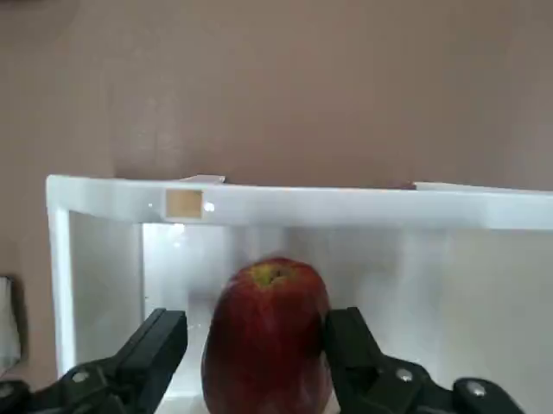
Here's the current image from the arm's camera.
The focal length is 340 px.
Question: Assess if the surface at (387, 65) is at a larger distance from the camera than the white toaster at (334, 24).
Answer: Not in frame

Question: Find a red apple. Give the pixel, then the depth in centimetres.
Answer: (267, 337), 12.6 cm

Question: How far away from the viewer does the surface at (51, 376) sit (centimetres)? Leave out the unit.
Answer: 20.0

Question: how far away is the white box at (345, 207) from the surface at (486, 81)
I need it in centimetres. Leave out the unit.
Answer: 18.1

